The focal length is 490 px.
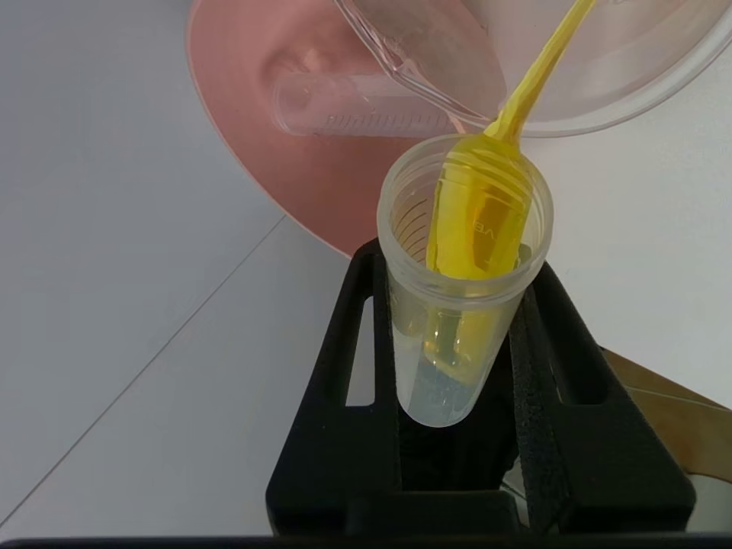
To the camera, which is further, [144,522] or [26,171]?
[144,522]

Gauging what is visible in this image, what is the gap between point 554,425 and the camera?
0.072m

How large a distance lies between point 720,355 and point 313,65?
0.279 metres

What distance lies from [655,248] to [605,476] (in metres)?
0.215

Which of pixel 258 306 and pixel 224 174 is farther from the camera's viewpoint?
pixel 258 306

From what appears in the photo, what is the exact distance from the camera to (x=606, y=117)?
20.2 cm

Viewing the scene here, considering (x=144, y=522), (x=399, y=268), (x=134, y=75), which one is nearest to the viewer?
(x=399, y=268)

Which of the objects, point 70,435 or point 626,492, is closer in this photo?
point 626,492

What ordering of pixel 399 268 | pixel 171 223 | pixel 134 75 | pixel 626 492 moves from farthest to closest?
pixel 171 223 → pixel 134 75 → pixel 399 268 → pixel 626 492

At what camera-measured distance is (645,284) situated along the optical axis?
0.263 meters

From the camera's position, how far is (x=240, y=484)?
0.521 m

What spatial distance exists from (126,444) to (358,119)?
0.300 meters

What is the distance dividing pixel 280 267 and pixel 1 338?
0.720ft

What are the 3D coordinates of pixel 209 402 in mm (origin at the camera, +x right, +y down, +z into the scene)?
(-134, 111, 439)

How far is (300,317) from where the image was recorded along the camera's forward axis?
516 mm

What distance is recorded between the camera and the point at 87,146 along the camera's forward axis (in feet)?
0.881

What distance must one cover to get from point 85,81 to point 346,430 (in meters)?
0.252

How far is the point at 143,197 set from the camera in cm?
31.0

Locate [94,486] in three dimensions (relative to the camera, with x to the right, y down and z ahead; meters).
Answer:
(-0.192, 0.151, 0.365)

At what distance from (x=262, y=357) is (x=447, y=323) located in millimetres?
401

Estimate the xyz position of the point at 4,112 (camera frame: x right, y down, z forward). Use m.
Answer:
(-0.160, -0.072, 0.231)

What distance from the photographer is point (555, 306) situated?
0.325 feet

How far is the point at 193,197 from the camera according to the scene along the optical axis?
0.343m
